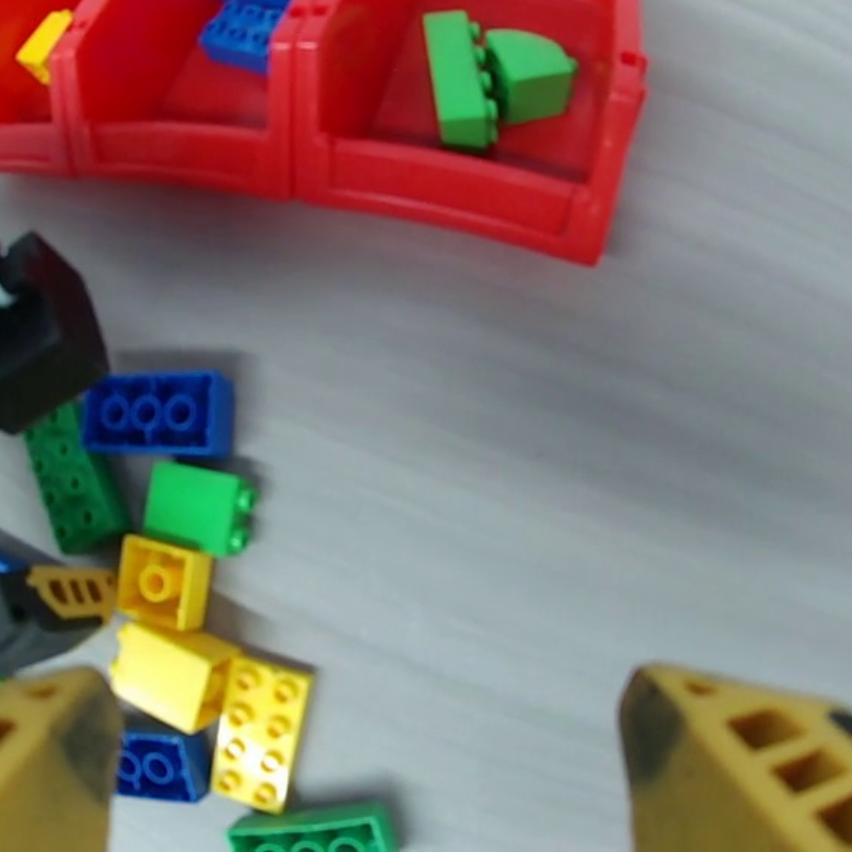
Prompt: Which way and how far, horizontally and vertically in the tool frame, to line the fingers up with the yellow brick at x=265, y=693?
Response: It's 5 cm left and 12 cm down.

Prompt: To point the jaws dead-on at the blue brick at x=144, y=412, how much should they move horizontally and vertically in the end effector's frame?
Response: It's 10 cm left and 4 cm down in the gripper's frame.

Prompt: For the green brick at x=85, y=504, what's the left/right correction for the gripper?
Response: From here, 12 cm left.

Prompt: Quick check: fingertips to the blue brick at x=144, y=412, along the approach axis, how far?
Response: 16 cm in the pointing direction.

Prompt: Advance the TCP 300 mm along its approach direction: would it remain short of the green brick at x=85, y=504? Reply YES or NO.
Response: NO

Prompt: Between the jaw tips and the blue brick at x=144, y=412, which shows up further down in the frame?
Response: The jaw tips are further down in the frame.

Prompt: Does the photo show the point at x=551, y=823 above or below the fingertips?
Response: The point at x=551, y=823 appears below the fingertips in the photo.

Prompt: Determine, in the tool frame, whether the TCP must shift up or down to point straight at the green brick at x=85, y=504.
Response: Go down.

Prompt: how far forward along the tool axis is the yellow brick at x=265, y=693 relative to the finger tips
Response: 9 cm in the pointing direction.

